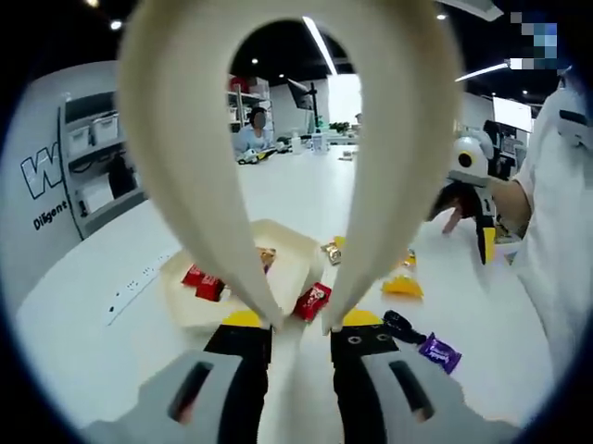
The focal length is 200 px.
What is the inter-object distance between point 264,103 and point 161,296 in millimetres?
4737

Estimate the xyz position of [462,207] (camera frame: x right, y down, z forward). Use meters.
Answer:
(0.272, -0.024, 0.245)

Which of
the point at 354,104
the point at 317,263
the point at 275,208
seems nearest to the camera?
the point at 317,263

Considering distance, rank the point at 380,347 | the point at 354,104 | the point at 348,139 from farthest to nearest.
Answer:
the point at 354,104 → the point at 348,139 → the point at 380,347

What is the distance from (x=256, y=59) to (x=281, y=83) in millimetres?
1031

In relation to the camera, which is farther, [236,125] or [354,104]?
[354,104]

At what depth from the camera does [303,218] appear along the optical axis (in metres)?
0.382

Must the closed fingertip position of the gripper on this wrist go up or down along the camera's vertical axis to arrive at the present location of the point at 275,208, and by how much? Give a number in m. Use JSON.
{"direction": "up", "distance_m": 0.080}

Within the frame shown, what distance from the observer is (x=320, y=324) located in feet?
0.558

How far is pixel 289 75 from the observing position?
12.775ft

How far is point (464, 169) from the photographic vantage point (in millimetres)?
203

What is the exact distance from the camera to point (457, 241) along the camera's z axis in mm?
254

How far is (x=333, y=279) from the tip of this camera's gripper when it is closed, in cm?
11.1

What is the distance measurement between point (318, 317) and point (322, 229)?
0.593ft

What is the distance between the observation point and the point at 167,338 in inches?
5.76

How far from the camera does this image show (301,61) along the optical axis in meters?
3.447

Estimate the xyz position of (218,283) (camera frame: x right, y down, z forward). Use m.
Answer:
(-0.096, 0.072, 0.206)

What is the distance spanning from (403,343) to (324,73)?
5.179 metres

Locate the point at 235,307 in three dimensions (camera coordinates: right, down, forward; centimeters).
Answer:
(-7.1, 9.3, 19.0)

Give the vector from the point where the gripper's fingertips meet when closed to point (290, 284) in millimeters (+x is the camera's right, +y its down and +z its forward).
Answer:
(-9, 22, 94)

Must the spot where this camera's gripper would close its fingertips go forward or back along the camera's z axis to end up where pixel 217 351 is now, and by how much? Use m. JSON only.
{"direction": "back", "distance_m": 0.064}

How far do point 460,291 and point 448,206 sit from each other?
159 millimetres

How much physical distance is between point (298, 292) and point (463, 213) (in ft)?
0.981

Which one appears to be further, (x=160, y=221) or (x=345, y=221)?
(x=160, y=221)

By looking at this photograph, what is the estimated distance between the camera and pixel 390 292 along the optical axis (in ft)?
0.629

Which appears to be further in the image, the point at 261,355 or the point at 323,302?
the point at 323,302

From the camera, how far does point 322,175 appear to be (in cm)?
68.3
